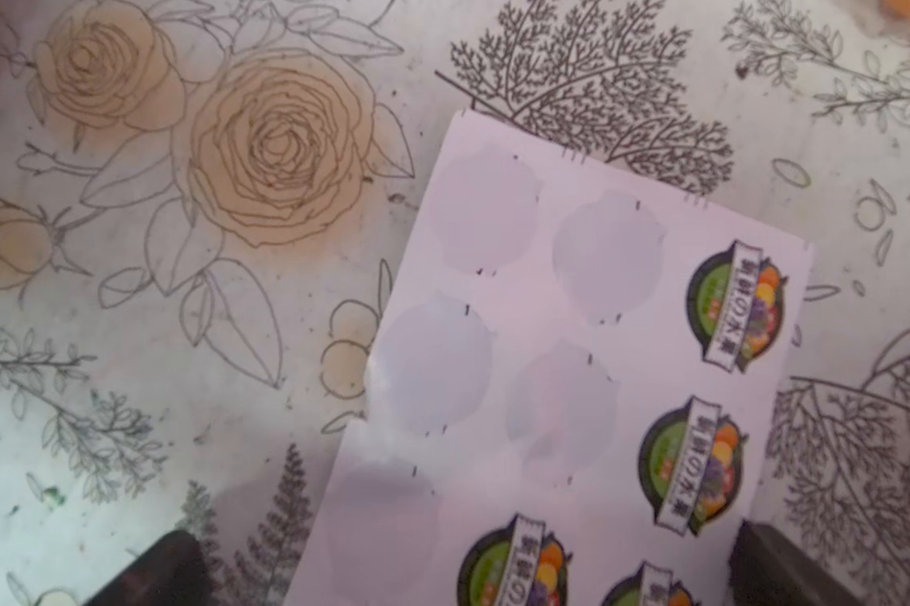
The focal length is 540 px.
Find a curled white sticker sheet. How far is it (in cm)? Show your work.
Location: (509, 592)
Endpoints: (347, 427), (726, 561)
Span in pixels = √((726 - 347)² + (561 - 427)²) = 402 px
Actual span ≈ 7.4 cm
Depth = focal length · actual span / span in pixels = 540 · 7.4 / 402 = 9.9 cm
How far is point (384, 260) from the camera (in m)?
0.107
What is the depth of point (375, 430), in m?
0.103
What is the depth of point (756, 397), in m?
0.102
